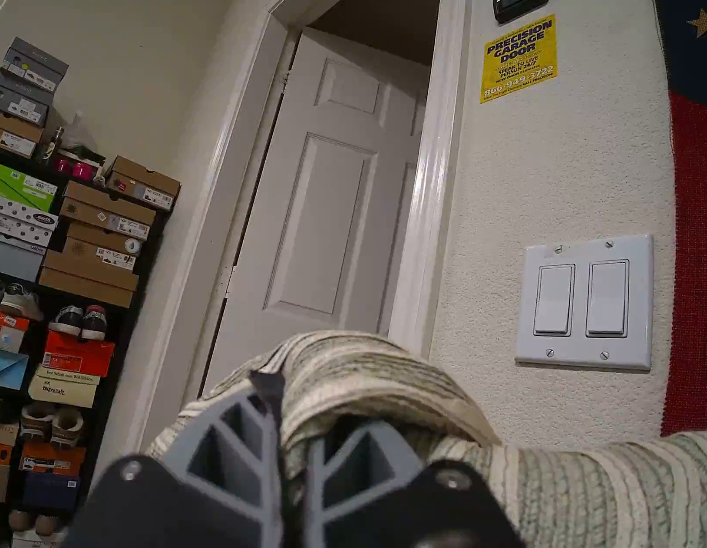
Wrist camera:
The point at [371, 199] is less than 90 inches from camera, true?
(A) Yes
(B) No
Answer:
(A)
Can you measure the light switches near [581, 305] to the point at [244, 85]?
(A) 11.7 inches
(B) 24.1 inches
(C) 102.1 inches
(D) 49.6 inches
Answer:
(D)
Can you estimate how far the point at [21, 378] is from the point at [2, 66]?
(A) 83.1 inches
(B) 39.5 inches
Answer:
(B)
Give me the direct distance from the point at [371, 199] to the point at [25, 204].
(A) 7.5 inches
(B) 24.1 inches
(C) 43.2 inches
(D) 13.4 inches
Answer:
(C)
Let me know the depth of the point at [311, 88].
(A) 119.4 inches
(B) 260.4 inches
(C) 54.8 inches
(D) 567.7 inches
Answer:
(C)
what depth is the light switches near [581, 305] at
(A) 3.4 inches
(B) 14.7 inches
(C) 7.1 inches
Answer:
(B)
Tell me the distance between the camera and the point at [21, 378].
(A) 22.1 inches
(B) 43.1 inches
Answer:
(B)
